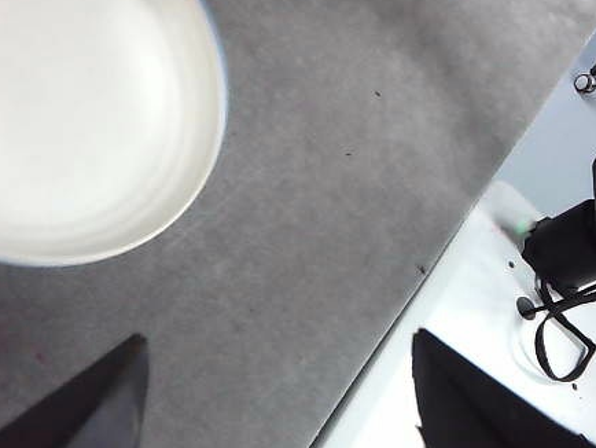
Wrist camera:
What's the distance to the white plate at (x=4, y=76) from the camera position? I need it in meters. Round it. 0.30 meters.
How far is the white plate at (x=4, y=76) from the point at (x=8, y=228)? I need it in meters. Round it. 0.08 meters.
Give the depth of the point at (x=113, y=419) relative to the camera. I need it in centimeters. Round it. 10 centimeters.
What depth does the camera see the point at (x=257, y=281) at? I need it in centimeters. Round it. 41 centimeters.
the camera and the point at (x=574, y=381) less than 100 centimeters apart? Yes.
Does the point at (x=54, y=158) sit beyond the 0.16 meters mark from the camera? Yes.
